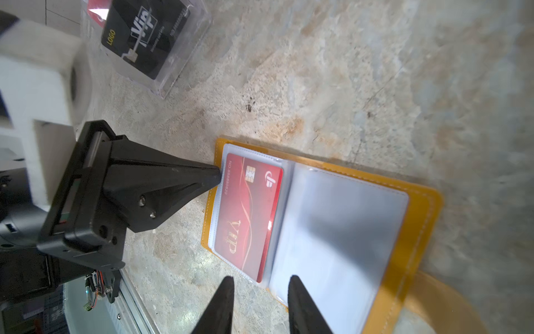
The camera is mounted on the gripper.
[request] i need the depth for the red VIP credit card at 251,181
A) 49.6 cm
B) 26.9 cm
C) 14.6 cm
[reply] C)
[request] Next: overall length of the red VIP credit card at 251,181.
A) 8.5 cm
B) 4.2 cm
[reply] A)
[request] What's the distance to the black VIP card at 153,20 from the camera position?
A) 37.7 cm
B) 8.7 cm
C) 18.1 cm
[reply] C)
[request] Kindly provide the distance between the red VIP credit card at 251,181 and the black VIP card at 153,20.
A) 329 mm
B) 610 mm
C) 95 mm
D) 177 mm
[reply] D)
